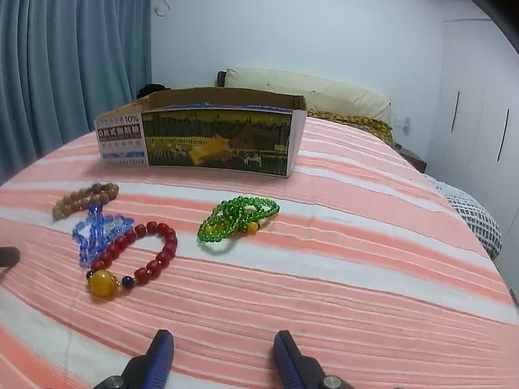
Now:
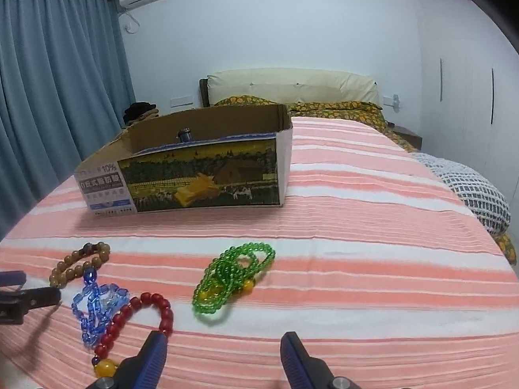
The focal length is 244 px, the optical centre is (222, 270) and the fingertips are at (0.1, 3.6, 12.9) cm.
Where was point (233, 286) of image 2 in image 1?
[239, 224]
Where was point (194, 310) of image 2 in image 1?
[198, 240]
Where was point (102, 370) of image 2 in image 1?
[97, 281]
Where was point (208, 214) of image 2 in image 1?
[218, 174]
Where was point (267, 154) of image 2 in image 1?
[282, 127]
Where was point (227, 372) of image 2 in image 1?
[227, 295]
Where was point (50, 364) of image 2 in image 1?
[39, 282]
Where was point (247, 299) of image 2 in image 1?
[251, 238]
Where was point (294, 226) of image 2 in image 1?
[297, 193]
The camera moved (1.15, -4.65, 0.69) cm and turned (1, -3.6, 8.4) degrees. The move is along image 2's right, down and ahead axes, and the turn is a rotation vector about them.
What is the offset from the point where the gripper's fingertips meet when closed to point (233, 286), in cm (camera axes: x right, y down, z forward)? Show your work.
In image 1: (239, 224)
Lens distortion: small
With the camera's turn undone = (239, 224) rotated by (-1, 3.6, -8.4) degrees = (248, 225)
Disparity in y = 225 - 286 = -61 px
Pixels from centre = 225 - 270 = -45 px
Depth = (focal length × move down - pixels from centre × move ahead) / disparity = (244 × (-4.65) - (-45) × 0.69) / (-61) = (-1134.6 - (-31.05)) / (-61) = -1103.55 / (-61) = 18.1 cm
Right of the camera = (x - centre x) × depth / focal length = (233 - 222) × 18.1 / 244 = 0.8 cm
Down from the camera = (y - centre y) × depth / focal length = (286 - 270) × 18.1 / 244 = 1.2 cm
Offset = (right, down, depth) - fingertips = (0.8, 1.2, 18.1) - (0.1, 3.6, 12.9) = (0.7, -2.4, 5.2) cm
Is that point where the fingertips would close? no
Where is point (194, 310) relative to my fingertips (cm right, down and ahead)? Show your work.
In image 1: (198, 240)
Lens distortion: small
With the camera's turn undone = (198, 240) rotated by (-1, 3.6, -8.4) degrees = (210, 247)
Disparity in y = 247 - 310 = -63 px
Pixels from centre = 247 - 270 = -23 px
Depth = (focal length × move down - pixels from centre × move ahead) / disparity = (244 × (-4.65) - (-23) × 0.69) / (-63) = (-1134.6 - (-15.87)) / (-63) = -1118.73 / (-63) = 17.8 cm
Right of the camera = (x - centre x) × depth / focal length = (194 - 222) × 17.8 / 244 = -2.0 cm
Down from the camera = (y - centre y) × depth / focal length = (310 - 270) × 17.8 / 244 = 2.9 cm
Offset = (right, down, depth) - fingertips = (-2.0, 2.9, 17.8) - (0.1, 3.6, 12.9) = (-2.1, -0.7, 4.9) cm
Is that point where the fingertips would close? no
